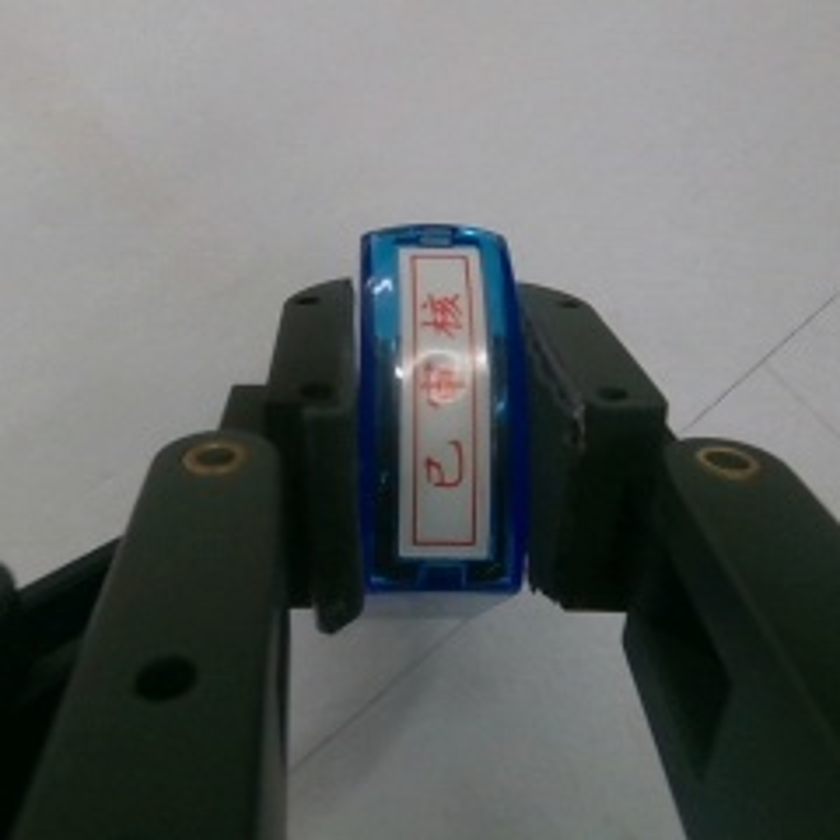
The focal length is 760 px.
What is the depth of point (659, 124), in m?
0.194
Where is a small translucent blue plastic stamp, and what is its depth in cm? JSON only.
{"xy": [442, 376], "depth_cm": 10.2}
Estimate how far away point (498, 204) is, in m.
0.183
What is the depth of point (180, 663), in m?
0.056
